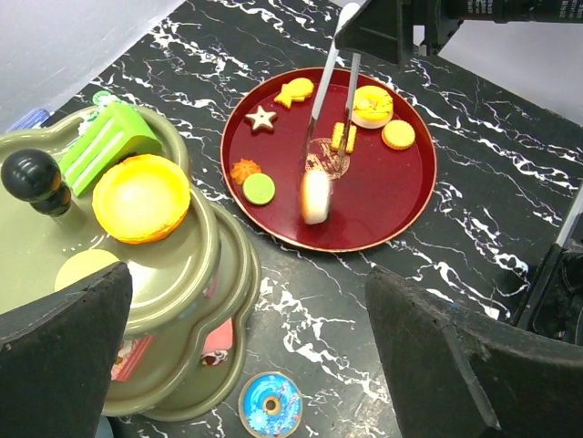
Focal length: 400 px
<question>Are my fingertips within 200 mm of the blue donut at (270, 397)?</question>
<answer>No.</answer>
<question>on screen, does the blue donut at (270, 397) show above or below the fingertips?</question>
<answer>Below.</answer>
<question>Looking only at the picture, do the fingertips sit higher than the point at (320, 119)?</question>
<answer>No.</answer>
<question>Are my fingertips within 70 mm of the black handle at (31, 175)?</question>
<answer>No.</answer>
